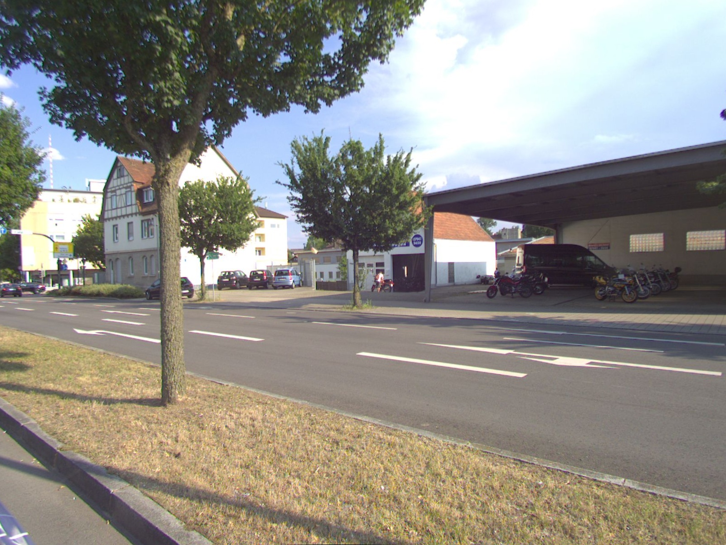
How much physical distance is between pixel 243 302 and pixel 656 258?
1102 inches

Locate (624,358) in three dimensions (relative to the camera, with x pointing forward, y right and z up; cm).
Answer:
(780, 436, -140)

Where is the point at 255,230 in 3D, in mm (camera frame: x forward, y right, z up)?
(26846, -6455, 2458)

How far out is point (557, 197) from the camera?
21.3 m

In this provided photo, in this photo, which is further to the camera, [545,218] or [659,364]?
[545,218]

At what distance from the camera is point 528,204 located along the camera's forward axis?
22.0 meters

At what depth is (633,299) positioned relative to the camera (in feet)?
58.5

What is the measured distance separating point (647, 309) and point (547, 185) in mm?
5446

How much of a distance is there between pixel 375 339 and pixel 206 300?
18.5 m

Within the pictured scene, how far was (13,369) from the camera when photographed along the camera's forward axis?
256 inches

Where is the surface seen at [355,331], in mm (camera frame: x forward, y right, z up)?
(12072, -220, -1532)

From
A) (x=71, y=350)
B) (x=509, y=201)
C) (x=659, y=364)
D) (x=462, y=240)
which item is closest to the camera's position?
(x=659, y=364)

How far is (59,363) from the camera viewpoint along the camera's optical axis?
700 cm

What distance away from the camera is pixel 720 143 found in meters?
14.6

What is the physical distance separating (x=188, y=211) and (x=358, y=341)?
1912cm

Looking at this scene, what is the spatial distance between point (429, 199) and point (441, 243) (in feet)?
41.4

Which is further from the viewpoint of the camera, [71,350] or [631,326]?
[631,326]

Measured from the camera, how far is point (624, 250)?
110 ft

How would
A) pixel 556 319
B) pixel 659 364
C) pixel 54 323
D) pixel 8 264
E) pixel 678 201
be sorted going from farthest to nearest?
pixel 8 264
pixel 678 201
pixel 54 323
pixel 556 319
pixel 659 364

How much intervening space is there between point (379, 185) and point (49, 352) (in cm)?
1273

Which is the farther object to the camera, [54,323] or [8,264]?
[8,264]

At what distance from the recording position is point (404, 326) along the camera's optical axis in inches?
516

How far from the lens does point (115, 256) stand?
4049cm
